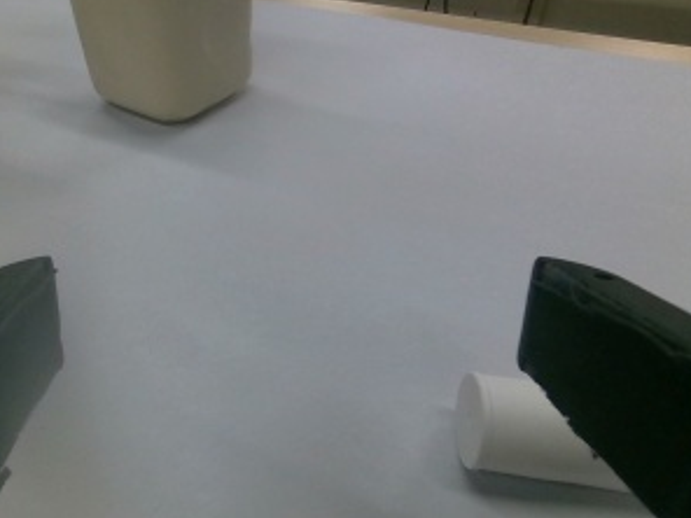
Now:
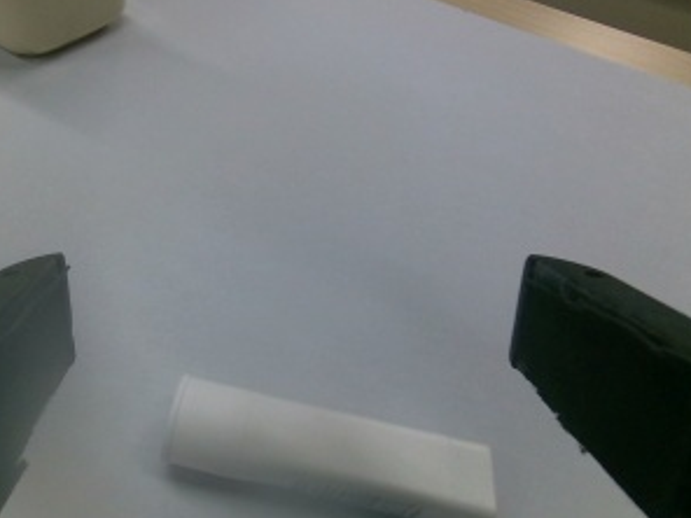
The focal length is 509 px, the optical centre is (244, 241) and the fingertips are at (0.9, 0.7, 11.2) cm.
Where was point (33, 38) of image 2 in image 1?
[180, 104]
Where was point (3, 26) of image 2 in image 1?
[154, 96]
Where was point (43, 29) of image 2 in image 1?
[190, 95]
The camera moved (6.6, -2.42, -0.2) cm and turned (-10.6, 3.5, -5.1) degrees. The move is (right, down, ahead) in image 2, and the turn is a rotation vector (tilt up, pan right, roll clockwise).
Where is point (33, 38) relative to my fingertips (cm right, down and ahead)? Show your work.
Same point in image 1: (180, 104)
Lens distortion: small
With the camera's turn undone = (180, 104) rotated by (10.6, -3.5, 5.1) degrees = (160, -13)
Disparity in x = 160 − 33 = 127 px
Pixels from centre = 160 − 244 = -84 px
Depth = (focal length × move right − pixels from centre × move ahead) ÷ disparity = (509 × 6.6 − (-84) × (-0.2)) ÷ 127 = (3359.4 − 16.8) ÷ 127 = 3342.6 ÷ 127 = 26.3 cm
Right of the camera = (x − centre x) × depth ÷ focal length = (33 − 244) × 26.3 ÷ 509 = -10.9 cm
Down from the camera = (y − centre y) × depth ÷ focal length = (38 − 241) × 26.3 ÷ 509 = -10.5 cm
Offset = (right, down, depth) − fingertips = (-10.9, -10.5, 26.3) − (0.9, 0.7, 11.2) = (-11.8, -11.2, 15.1) cm
Between the fingers? no
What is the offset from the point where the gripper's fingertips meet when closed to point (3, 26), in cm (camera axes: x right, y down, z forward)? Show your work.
Same point in image 1: (154, 96)
Lens distortion: small
With the camera's turn undone = (154, 96) rotated by (10.6, -3.5, 5.1) degrees = (132, -25)
Disparity in x = 132 − 3 = 129 px
Pixels from centre = 132 − 244 = -112 px
Depth = (focal length × move right − pixels from centre × move ahead) ÷ disparity = (509 × 6.6 − (-112) × (-0.2)) ÷ 129 = (3359.4 − 22.4) ÷ 129 = 3337 ÷ 129 = 25.9 cm
Right of the camera ≈ -12.4 cm
Down from the camera ≈ -11.1 cm
Offset = (right, down, depth) − fingertips = (-12.4, -11.1, 25.9) − (0.9, 0.7, 11.2) = (-13.3, -11.8, 14.7) cm
Between the fingers? no
